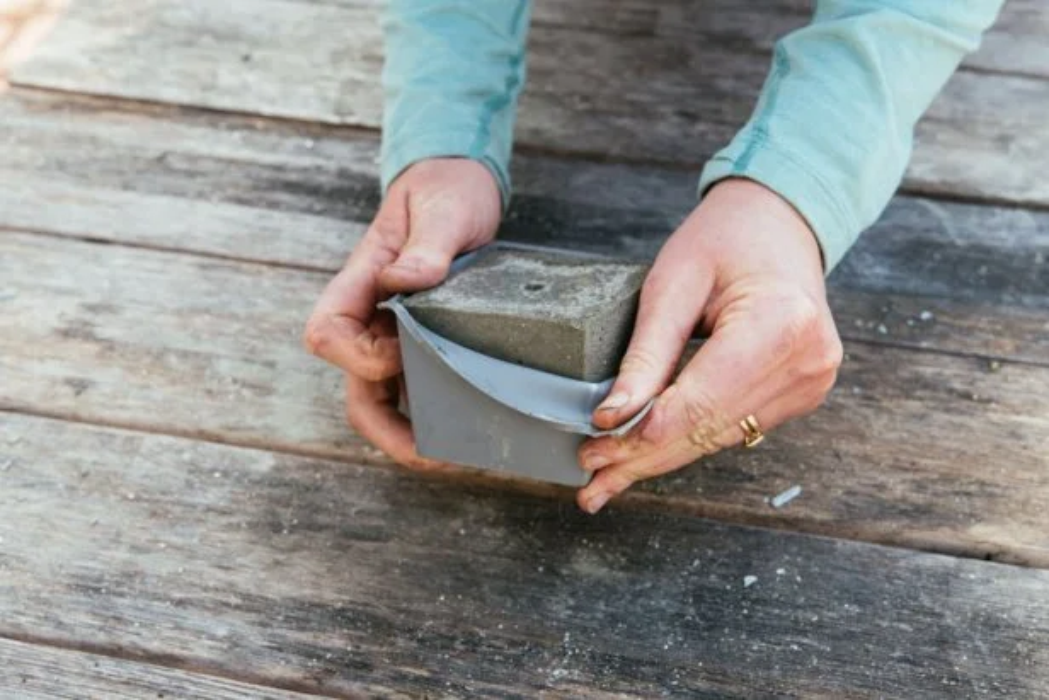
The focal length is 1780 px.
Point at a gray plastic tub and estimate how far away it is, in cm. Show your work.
Location: (498, 406)
Edge pixels: (382, 307), (624, 433)
Span in the image = √((624 − 382)² + (433 − 307)²) = 273 px
True span ≈ 10.2 cm
Distance = focal length × true span ÷ span in the image = 1780 × 10.2 ÷ 273 = 66.5 cm
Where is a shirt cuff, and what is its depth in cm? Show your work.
Location: (791, 191)
Edge pixels: (726, 149), (854, 237)
Span in the image = √((854 − 726)² + (237 − 149)²) = 155 px
True span ≈ 6.3 cm
Distance = focal length × true span ÷ span in the image = 1780 × 6.3 ÷ 155 = 72.3 cm
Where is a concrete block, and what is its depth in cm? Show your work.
Location: (538, 310)
Edge pixels: (404, 302), (634, 315)
Span in the image = √((634 − 404)² + (315 − 302)²) = 230 px
True span ≈ 8.6 cm
Distance = focal length × true span ÷ span in the image = 1780 × 8.6 ÷ 230 = 66.6 cm
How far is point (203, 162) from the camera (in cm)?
91.0
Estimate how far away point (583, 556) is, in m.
0.72
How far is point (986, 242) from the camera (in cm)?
85.8
